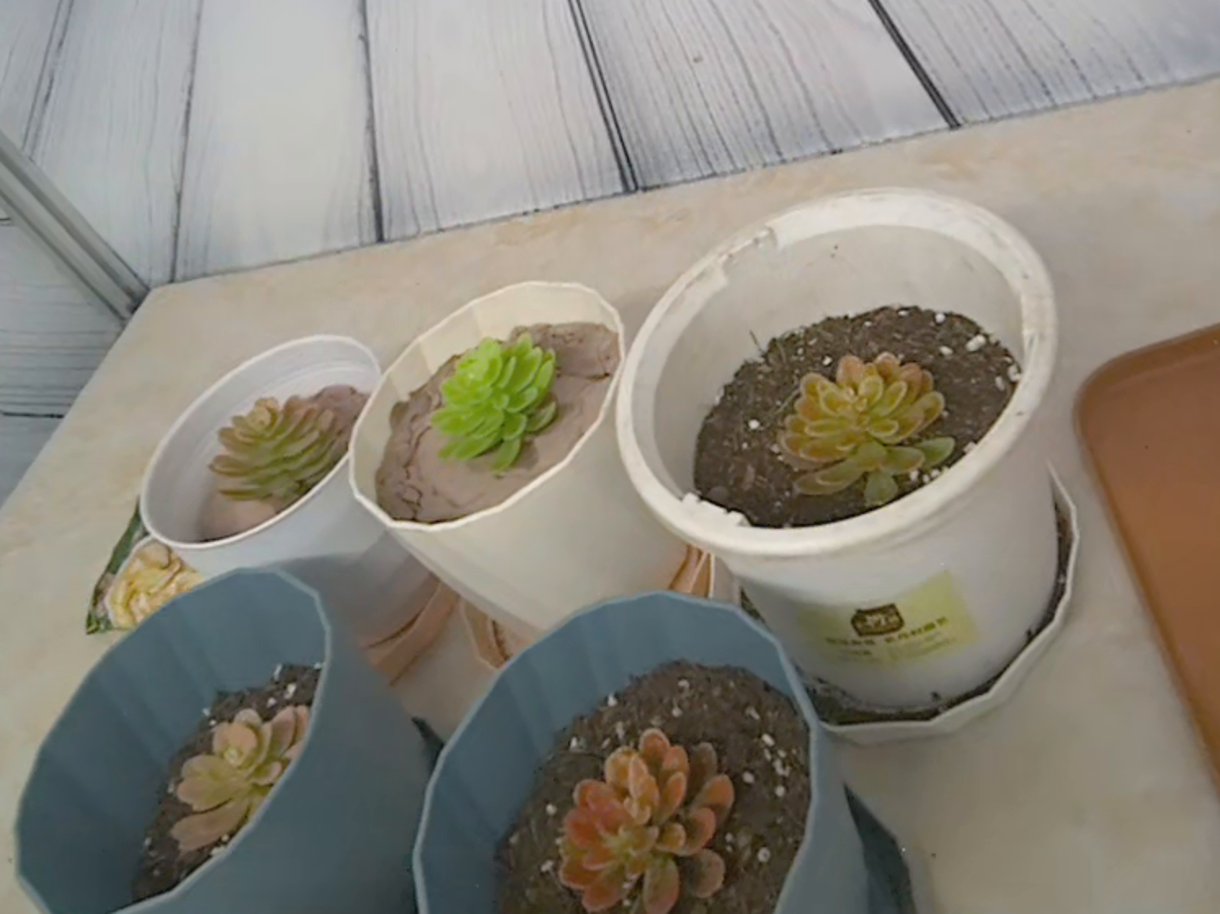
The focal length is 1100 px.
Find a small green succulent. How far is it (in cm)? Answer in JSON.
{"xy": [497, 405], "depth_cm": 46.5}
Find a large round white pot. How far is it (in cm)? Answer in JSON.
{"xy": [899, 596], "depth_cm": 38.5}
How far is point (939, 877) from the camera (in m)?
0.403
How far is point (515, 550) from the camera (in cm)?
44.8
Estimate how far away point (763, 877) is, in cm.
33.0
